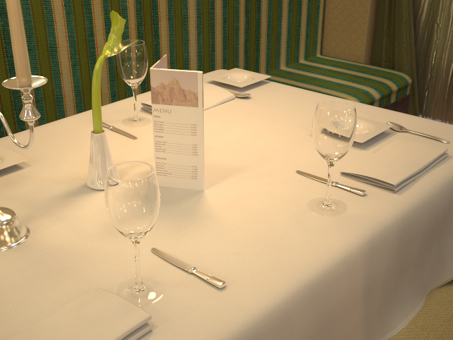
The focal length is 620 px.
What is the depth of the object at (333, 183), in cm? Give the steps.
Edges: (296, 172), (365, 193)
True size: about 16.5 cm
Size in the image = sqrt((365 - 296)^2 + (193 - 172)^2) = 72 px
Distance from the camera = focal length * true size / size in the image = 620 * 16.5 / 72 = 142.1 cm
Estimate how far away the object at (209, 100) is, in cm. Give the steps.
Edges: (149, 112), (226, 90)
True size: about 24.8 cm
Size in the image = sqrt((226 - 149)^2 + (112 - 90)^2) = 80 px
Distance from the camera = focal length * true size / size in the image = 620 * 24.8 / 80 = 192.2 cm
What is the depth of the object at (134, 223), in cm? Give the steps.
Edges: (132, 160), (136, 305)
True size: about 23.6 cm
Size in the image = sqrt((136 - 132)^2 + (305 - 160)^2) = 145 px
Distance from the camera = focal length * true size / size in the image = 620 * 23.6 / 145 = 100.9 cm
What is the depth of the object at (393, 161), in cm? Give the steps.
Edges: (341, 173), (446, 150)
True size: about 26.2 cm
Size in the image = sqrt((446 - 341)^2 + (173 - 150)^2) = 107 px
Distance from the camera = focal length * true size / size in the image = 620 * 26.2 / 107 = 151.8 cm
